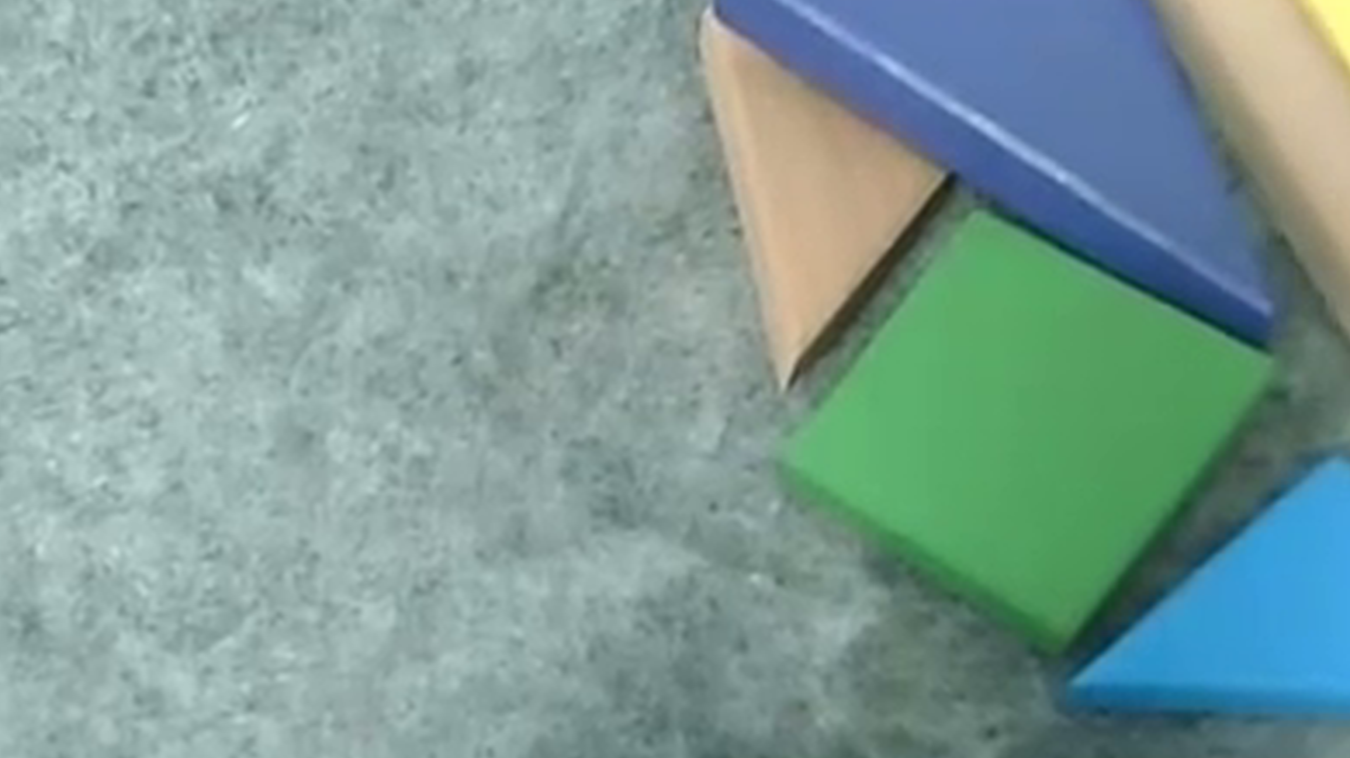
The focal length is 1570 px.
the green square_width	33 mm
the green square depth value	148 mm
